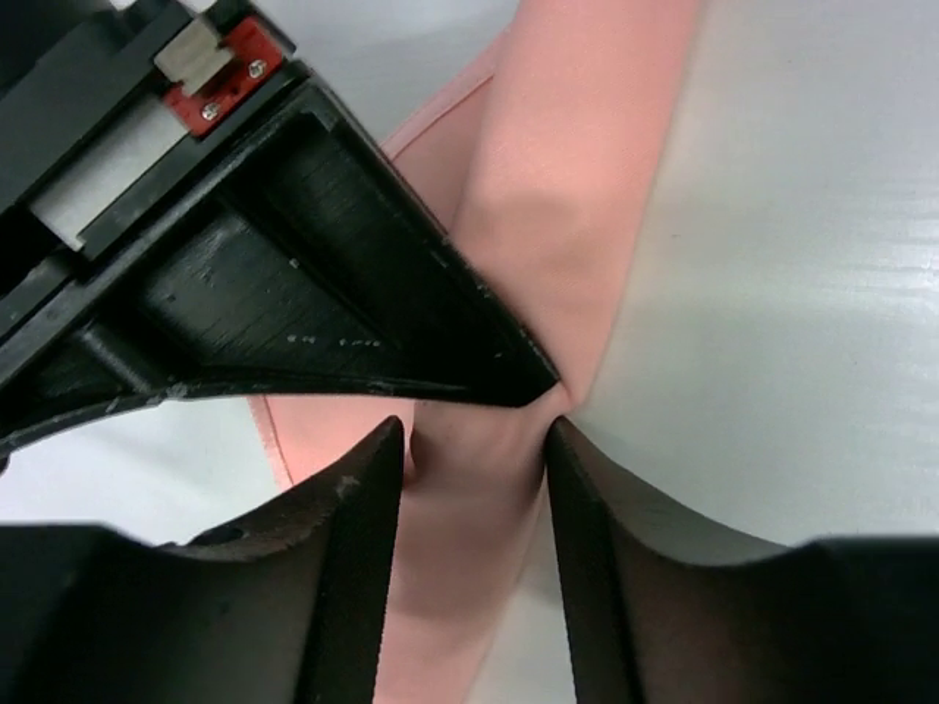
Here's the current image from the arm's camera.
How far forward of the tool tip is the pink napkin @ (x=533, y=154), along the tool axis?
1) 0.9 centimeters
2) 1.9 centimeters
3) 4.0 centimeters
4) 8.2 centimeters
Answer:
3) 4.0 centimeters
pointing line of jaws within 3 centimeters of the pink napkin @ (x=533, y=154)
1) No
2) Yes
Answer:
1) No
